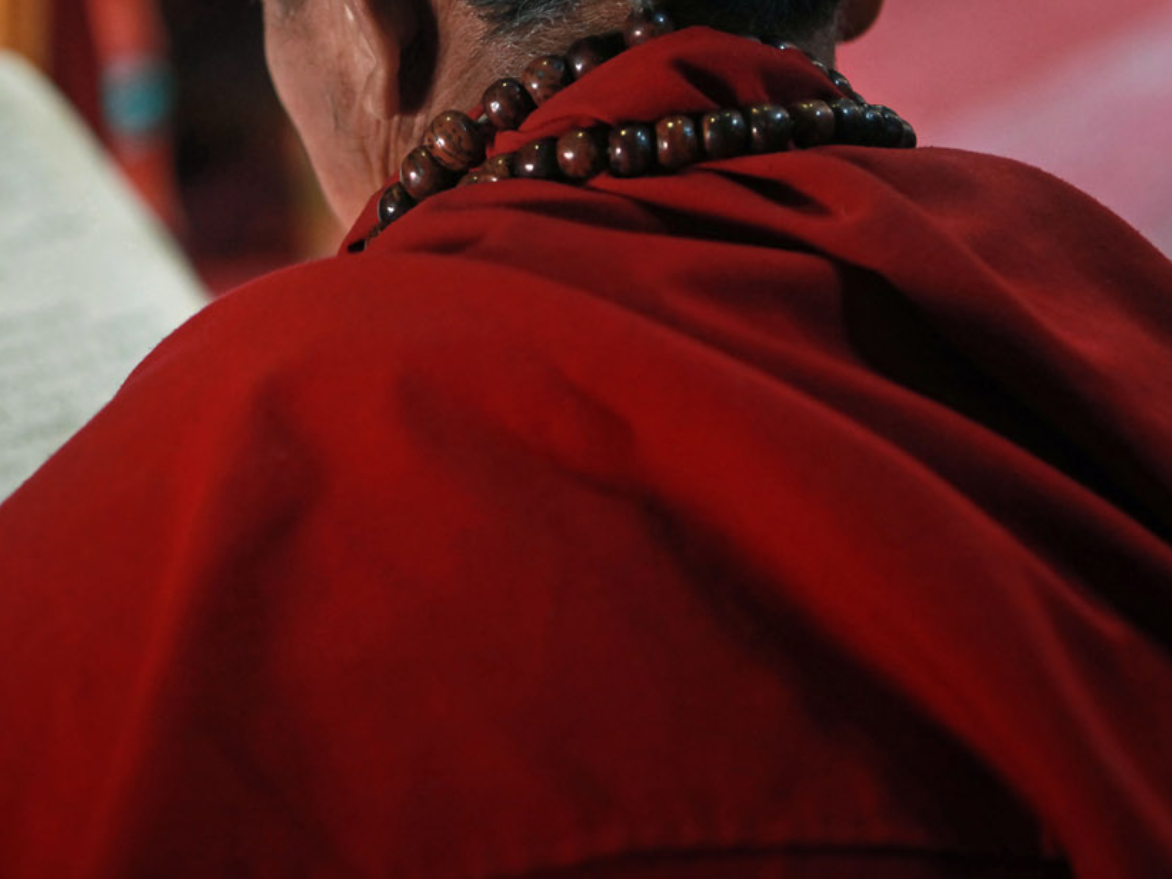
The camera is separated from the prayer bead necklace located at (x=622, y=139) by 93 centimetres.
